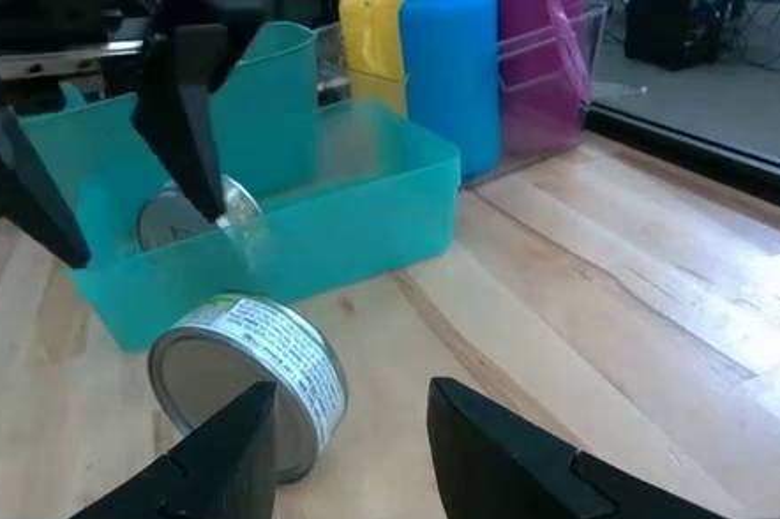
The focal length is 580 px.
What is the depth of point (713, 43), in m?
2.886
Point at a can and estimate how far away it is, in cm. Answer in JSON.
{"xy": [244, 341], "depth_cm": 21.9}
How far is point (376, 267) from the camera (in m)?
0.379
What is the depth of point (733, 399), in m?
0.248
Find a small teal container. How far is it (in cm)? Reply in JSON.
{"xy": [373, 186], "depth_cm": 33.8}
